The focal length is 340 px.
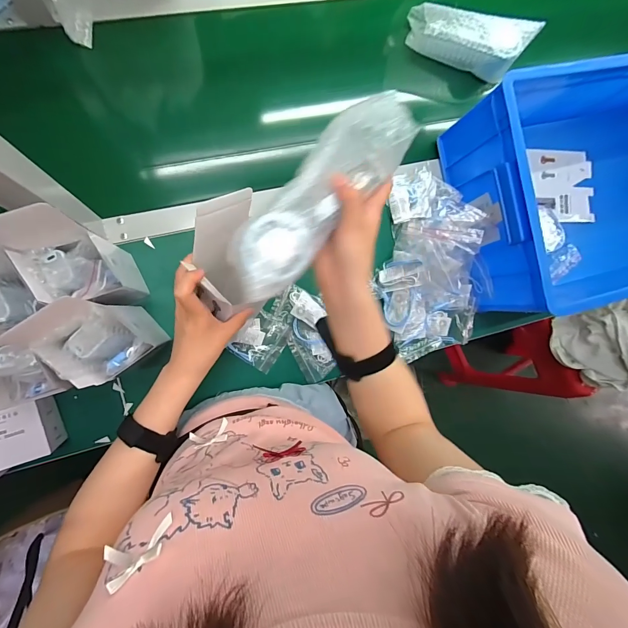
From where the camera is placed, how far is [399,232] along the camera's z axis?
61.9cm

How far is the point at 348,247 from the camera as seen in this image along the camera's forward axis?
0.311 meters

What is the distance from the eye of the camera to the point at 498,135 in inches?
20.61

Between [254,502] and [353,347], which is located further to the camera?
[353,347]

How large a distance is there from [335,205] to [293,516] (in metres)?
0.246

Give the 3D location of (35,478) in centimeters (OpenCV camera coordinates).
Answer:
(-151.0, 89.3, 170.7)

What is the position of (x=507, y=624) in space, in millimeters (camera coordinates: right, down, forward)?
(82, 133, 155)

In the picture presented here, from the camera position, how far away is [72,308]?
0.305 metres

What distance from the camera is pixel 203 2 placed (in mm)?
552

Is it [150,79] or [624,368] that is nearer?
[150,79]

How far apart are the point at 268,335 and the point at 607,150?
2.773 ft

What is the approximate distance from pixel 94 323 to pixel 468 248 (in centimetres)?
52.7

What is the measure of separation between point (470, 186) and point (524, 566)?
0.573 meters

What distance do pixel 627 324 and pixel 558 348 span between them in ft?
0.462

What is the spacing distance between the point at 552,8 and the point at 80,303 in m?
1.495

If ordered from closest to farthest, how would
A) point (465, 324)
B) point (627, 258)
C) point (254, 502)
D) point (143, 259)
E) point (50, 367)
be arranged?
1. point (254, 502)
2. point (50, 367)
3. point (143, 259)
4. point (465, 324)
5. point (627, 258)

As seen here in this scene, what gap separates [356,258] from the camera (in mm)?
315

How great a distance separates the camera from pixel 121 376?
507 mm

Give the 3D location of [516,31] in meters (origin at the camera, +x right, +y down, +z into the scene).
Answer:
(0.335, -0.475, 0.607)

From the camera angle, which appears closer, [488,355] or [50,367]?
[50,367]

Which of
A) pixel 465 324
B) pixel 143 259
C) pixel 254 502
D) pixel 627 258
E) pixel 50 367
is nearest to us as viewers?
pixel 254 502

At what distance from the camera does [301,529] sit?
212 mm

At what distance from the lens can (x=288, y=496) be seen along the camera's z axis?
232 millimetres
